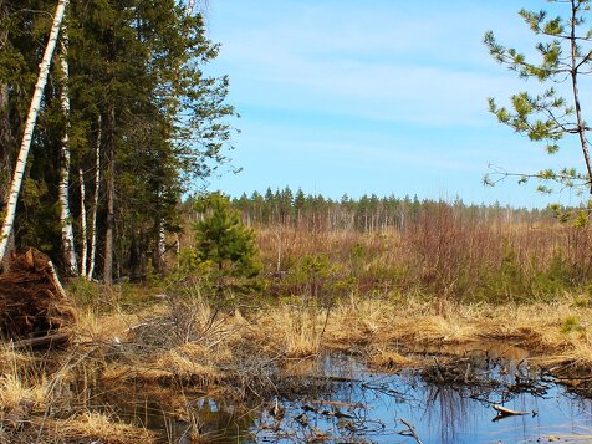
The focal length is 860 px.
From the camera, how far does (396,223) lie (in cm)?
2037

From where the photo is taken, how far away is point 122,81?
1542 cm

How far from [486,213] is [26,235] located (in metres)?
8.93

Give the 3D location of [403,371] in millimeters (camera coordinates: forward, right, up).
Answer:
(10189, 1276, -1750)

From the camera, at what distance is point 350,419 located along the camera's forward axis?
7.65m

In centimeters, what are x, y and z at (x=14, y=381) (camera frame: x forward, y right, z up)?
(761, -241, -136)

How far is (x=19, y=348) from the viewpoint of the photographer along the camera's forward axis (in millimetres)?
10257

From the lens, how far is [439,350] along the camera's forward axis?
11.6 metres

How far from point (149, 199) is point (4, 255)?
18.2 feet

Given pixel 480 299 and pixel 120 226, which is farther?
pixel 120 226

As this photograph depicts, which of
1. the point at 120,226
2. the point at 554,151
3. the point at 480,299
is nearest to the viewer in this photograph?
the point at 554,151

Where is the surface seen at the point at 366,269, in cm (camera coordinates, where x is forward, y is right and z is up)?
(1595, 131, -86)

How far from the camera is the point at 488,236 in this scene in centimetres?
1573

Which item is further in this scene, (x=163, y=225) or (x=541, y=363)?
(x=163, y=225)

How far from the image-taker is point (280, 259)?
17.1 m

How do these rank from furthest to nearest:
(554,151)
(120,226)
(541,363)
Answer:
(120,226), (541,363), (554,151)

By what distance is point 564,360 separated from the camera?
33.7 ft

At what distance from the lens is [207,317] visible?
10571 mm

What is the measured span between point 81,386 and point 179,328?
4.83ft

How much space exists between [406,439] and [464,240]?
8.67m

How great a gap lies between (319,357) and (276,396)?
2.40 metres

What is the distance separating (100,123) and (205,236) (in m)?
3.92

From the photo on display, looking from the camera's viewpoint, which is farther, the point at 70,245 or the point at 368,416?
the point at 70,245
